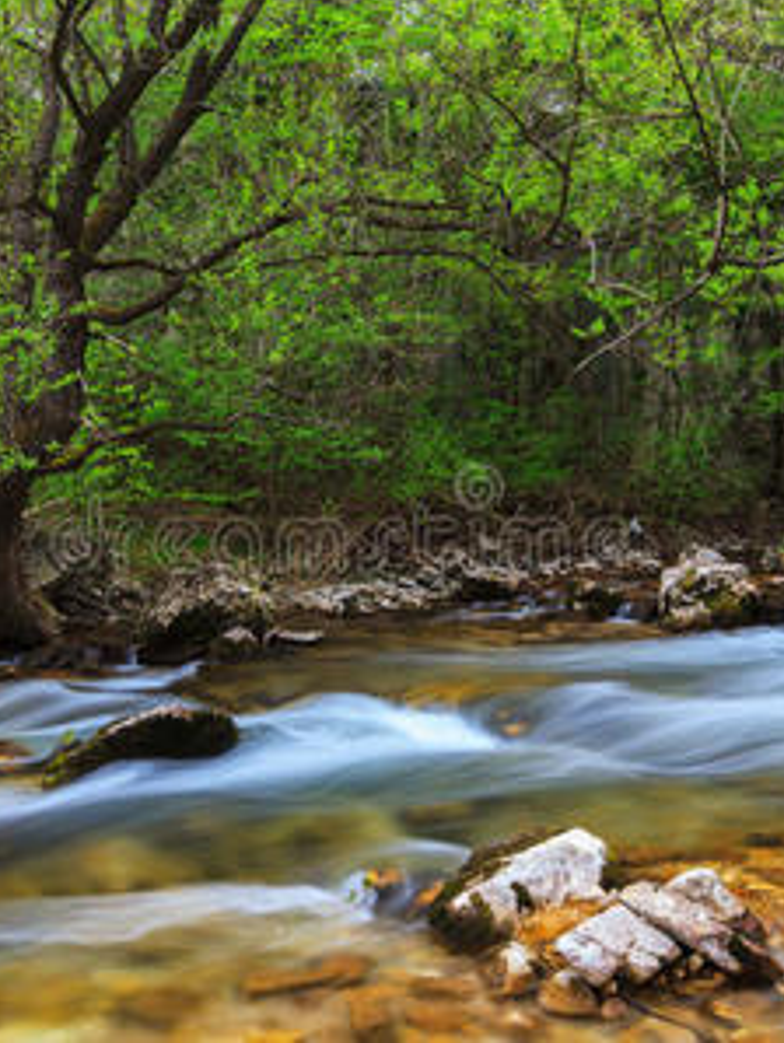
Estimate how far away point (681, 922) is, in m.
2.855
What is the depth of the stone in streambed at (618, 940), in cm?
277.5
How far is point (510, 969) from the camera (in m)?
2.854
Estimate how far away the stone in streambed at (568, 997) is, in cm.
271.1
